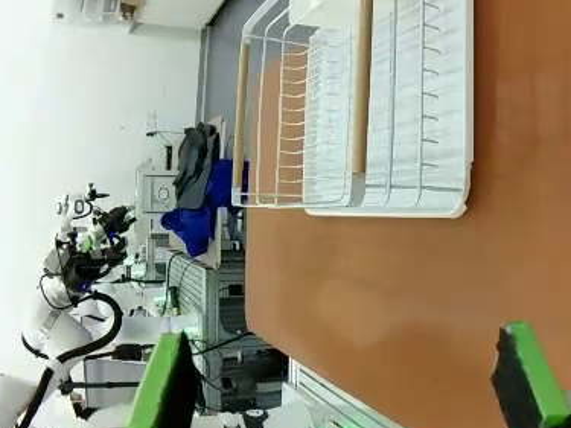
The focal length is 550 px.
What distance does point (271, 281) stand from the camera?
111.1 centimetres

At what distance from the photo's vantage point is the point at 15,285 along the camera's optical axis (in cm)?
513.9

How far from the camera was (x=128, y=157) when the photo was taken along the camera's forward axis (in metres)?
5.451

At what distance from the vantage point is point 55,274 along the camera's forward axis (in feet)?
3.716

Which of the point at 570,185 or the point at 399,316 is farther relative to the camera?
the point at 399,316

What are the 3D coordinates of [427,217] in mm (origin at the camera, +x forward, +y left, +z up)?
(575, -151, -3)

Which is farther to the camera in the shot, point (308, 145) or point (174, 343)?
point (308, 145)

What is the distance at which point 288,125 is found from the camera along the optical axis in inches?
41.75

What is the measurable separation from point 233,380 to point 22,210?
365.6 centimetres

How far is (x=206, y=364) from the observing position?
214.1 cm

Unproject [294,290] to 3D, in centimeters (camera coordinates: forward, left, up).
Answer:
(99.6, -1.5, -13.8)

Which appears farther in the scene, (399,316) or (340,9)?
(399,316)

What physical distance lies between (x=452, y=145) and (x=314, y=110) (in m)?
0.430

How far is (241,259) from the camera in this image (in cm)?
217.5

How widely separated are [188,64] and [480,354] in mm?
5495

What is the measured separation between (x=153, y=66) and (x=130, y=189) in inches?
50.30

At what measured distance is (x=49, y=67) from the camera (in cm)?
504.2
